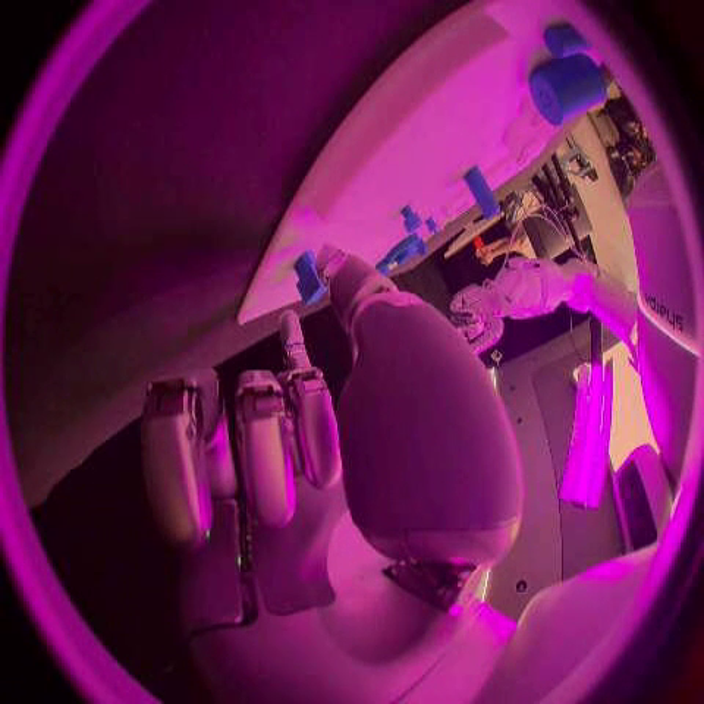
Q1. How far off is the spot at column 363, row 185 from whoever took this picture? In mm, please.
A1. 74

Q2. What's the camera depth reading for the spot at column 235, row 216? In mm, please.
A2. 68

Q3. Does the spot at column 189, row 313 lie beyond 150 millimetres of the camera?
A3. no

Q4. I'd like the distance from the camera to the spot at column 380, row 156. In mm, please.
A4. 61

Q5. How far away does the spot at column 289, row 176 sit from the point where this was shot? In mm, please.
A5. 69

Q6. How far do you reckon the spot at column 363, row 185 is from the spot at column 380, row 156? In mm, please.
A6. 14

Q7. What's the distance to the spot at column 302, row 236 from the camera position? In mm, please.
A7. 109

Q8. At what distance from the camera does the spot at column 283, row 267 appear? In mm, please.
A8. 126

